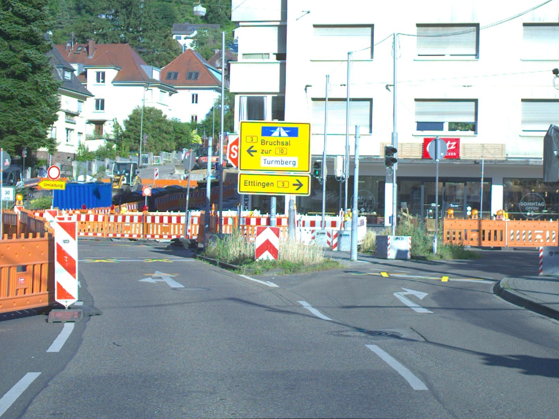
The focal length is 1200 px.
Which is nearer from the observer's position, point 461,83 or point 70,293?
point 70,293

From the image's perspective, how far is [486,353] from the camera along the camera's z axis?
12.4 m

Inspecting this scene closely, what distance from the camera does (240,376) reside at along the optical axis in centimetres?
1046

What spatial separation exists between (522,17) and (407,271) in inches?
911

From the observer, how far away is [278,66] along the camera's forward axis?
163 feet

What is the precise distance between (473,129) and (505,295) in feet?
90.5

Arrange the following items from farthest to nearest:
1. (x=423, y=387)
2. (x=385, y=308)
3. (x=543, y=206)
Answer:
(x=543, y=206), (x=385, y=308), (x=423, y=387)

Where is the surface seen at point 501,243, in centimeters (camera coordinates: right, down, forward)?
(762, 117, 4107)

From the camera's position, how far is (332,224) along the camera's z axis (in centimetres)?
4435

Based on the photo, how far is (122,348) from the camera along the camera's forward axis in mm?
12594

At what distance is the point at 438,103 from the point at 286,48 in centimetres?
687

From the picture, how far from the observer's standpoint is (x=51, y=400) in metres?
9.19

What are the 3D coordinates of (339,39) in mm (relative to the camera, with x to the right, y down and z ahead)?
(2438, -6905, 48847)

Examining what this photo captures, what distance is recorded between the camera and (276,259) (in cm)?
2592

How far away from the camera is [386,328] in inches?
590

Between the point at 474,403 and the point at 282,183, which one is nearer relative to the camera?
the point at 474,403

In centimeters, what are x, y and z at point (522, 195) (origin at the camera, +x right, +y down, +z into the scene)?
(1044, -62, 5142)

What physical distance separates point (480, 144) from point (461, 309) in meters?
28.7

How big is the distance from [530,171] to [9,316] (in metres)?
33.9

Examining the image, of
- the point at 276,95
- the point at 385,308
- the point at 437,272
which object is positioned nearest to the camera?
the point at 385,308

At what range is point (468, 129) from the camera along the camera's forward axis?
4771 cm

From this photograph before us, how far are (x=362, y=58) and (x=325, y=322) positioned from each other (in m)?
33.9
